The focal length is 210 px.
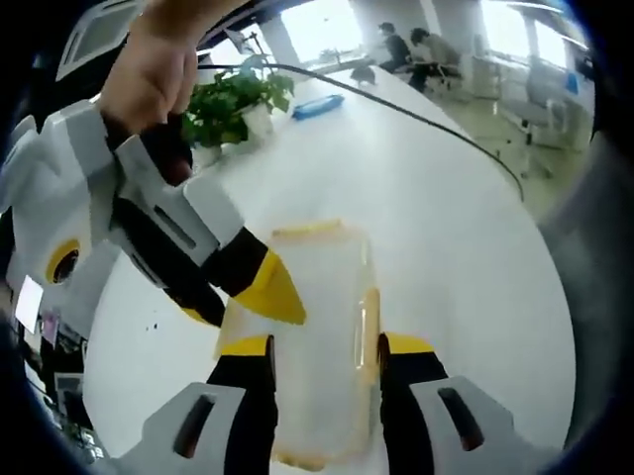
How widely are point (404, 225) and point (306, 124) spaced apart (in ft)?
1.59

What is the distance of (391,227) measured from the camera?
0.24 m

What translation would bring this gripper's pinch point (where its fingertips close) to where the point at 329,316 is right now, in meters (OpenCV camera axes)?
(0.009, 0.026, 0.072)

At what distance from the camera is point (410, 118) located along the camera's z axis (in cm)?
40.9

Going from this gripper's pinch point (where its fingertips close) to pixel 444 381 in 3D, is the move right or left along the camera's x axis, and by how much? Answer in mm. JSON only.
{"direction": "right", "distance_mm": 45}

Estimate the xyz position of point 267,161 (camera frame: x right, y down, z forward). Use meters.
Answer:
(-0.131, -0.181, 0.467)

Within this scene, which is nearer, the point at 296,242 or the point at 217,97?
the point at 296,242

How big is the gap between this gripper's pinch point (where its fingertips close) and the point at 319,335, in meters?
0.07

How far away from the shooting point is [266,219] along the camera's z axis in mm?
323

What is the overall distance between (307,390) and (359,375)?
0.05 meters

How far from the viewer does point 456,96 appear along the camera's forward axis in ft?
6.81

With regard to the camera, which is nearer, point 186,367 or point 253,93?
point 186,367

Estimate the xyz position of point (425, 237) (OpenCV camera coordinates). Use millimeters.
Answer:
(114, -1, 215)

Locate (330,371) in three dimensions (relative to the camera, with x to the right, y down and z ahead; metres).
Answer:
(0.007, 0.120, 0.161)

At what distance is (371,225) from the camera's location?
25.0 cm

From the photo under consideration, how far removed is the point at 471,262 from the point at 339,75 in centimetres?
147.8

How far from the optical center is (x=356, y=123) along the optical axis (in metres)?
0.46

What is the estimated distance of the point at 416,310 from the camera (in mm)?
171

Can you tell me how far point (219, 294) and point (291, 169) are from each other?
26.9 centimetres

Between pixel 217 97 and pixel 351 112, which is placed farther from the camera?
pixel 351 112

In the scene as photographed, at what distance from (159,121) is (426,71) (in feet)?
10.58

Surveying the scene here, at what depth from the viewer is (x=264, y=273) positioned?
0.286 feet

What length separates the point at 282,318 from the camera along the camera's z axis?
0.10 metres

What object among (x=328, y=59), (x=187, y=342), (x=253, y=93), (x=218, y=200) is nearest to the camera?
(x=218, y=200)

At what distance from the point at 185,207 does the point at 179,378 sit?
0.28 meters

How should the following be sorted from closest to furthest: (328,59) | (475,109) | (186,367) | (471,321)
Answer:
(471,321)
(186,367)
(475,109)
(328,59)

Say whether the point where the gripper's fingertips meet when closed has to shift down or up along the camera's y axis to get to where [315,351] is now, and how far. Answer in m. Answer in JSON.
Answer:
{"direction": "down", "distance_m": 0.056}
